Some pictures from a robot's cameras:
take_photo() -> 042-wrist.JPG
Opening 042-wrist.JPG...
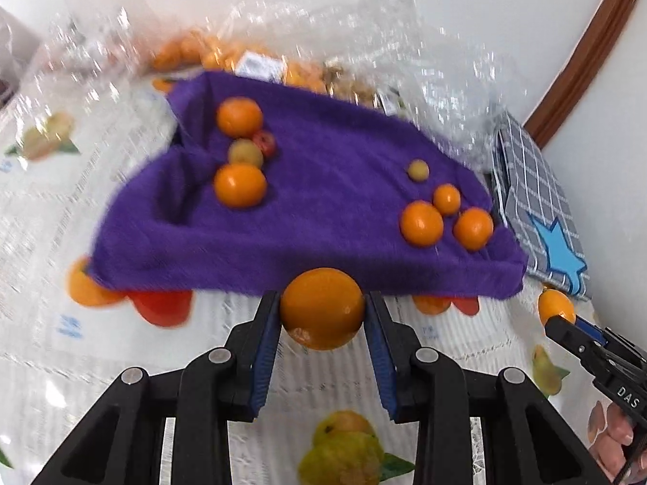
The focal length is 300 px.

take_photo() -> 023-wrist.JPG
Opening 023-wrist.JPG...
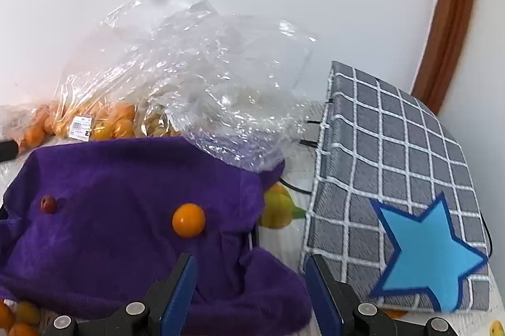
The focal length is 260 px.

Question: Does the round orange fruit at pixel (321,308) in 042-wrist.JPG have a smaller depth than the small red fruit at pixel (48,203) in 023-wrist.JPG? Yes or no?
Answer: Yes

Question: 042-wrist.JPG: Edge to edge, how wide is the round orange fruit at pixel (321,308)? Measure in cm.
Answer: 3.4 cm

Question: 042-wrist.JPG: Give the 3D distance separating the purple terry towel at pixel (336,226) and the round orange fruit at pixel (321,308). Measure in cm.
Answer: 13.1 cm

